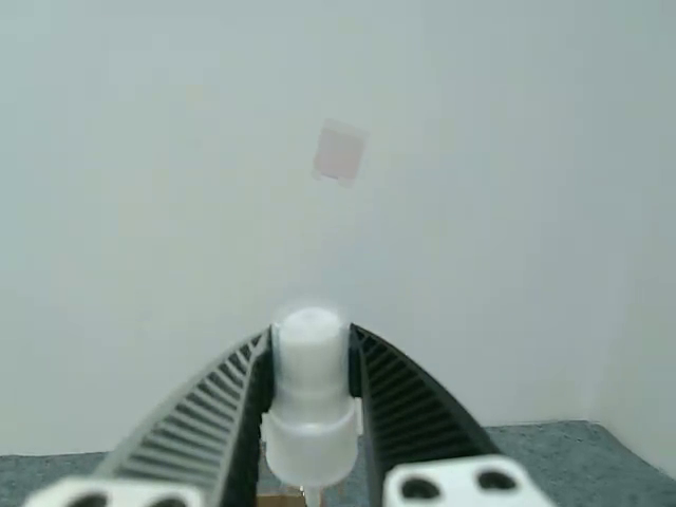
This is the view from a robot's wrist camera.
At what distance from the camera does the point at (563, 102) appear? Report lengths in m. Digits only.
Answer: 0.647
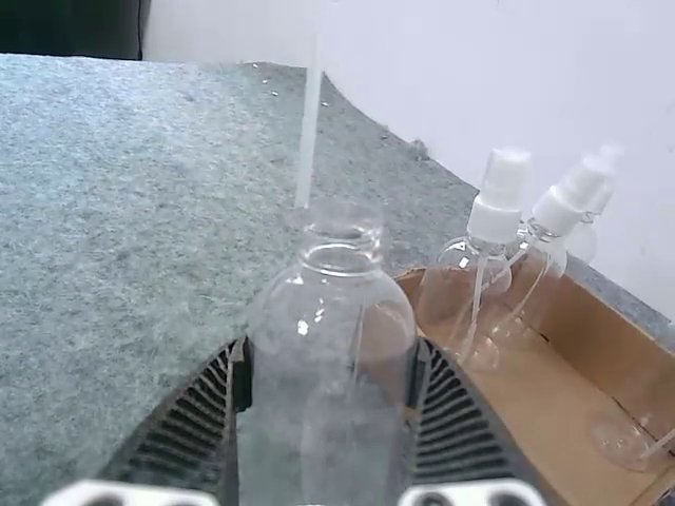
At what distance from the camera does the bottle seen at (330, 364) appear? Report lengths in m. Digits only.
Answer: 0.118
